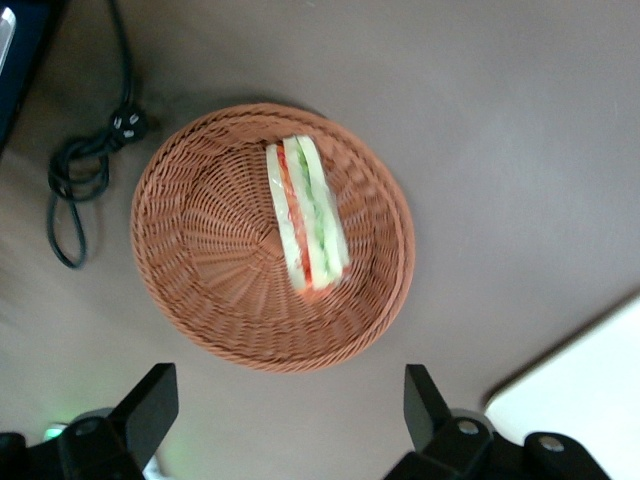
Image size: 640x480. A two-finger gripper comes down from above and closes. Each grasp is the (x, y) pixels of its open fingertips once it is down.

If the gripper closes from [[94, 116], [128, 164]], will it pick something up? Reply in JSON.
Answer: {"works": true}

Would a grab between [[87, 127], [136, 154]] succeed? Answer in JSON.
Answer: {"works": false, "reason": "slips"}

